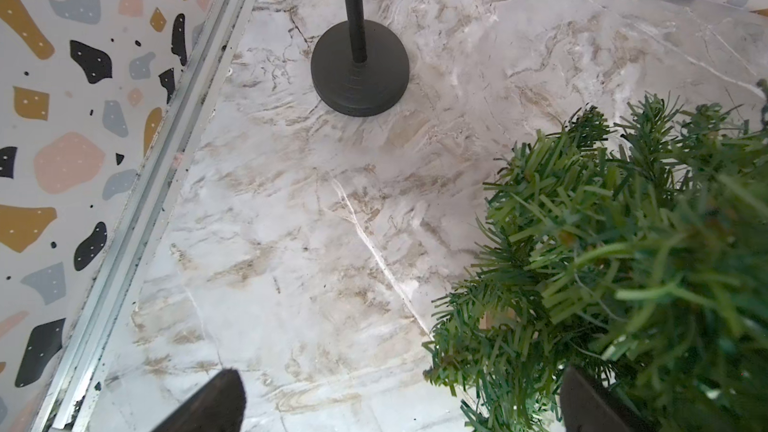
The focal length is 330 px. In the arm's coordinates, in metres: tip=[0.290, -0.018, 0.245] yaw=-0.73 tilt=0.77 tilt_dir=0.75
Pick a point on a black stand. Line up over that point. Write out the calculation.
Black stand: pixel (357, 70)
Where the gripper would land: (383, 328)
Offset right in the image ≈ -0.033 m
Offset up in the image ≈ 0.255 m
Image right, in the arm's axes = (cos(yaw), sin(yaw)) = (cos(-0.73), sin(-0.73)) = (0.745, -0.667)
Image up, in the arm's axes = (-sin(yaw), cos(yaw)) = (0.667, 0.745)
Move = offset right * image right + offset up * image up = -0.033 * (0.745, -0.667) + 0.255 * (0.667, 0.745) = (0.146, 0.212) m
New position = tip + move = (0.290, -0.018) + (0.146, 0.212) = (0.436, 0.194) m
Length of the move = sqrt(0.146^2 + 0.212^2) = 0.257 m
Already lined up (within 0.02 m)? 0.257 >= 0.02, so no
